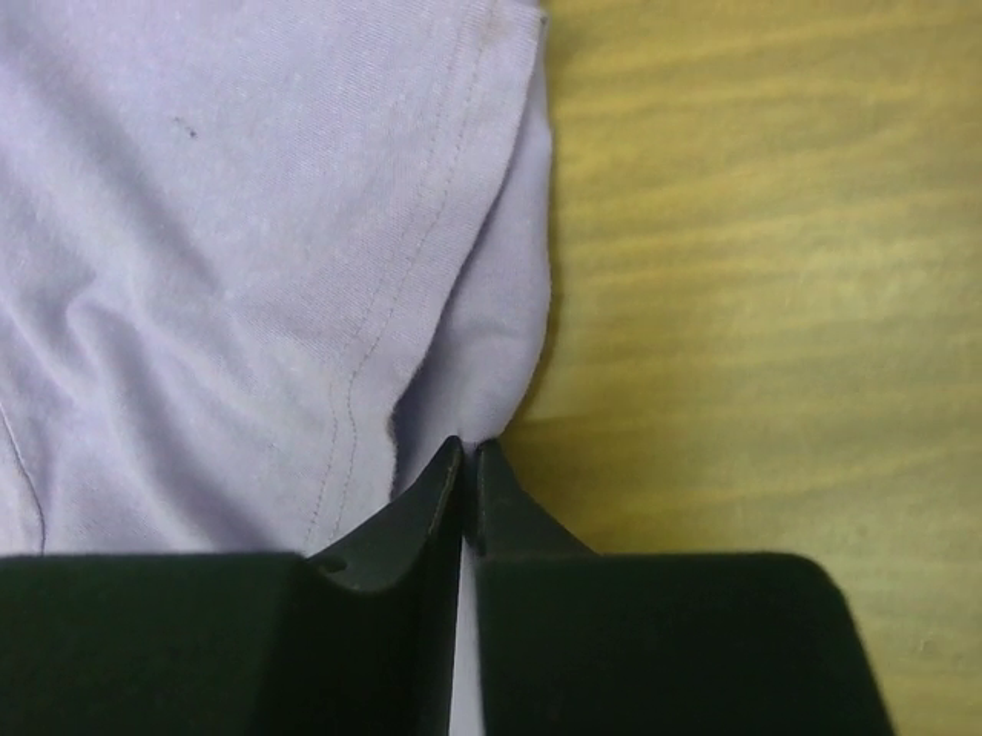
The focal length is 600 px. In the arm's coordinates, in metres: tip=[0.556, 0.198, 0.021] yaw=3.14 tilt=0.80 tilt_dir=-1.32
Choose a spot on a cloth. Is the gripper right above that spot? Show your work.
Cloth: at (273, 206)
Spot straight below the gripper: (470, 450)
Gap right in the image ≈ -0.051 m
Gap up in the image ≈ 0.062 m
Image right, in the arm's axes = (cos(yaw), sin(yaw)) = (cos(3.14), sin(3.14)) = (-1.000, 0.002)
Image up, in the arm's axes = (-sin(yaw), cos(yaw)) = (-0.002, -1.000)
Move = gap right · image right + gap up · image up = -0.051 · (-1.000, 0.002) + 0.062 · (-0.002, -1.000) = (0.051, -0.062) m
Target = tip + move = (0.556, 0.198) + (0.051, -0.062) = (0.607, 0.136) m
Distance to move = √(0.051² + (-0.062)²) = 0.080 m
Lined up (within 0.02 m)? 0.080 ≥ 0.02, so no
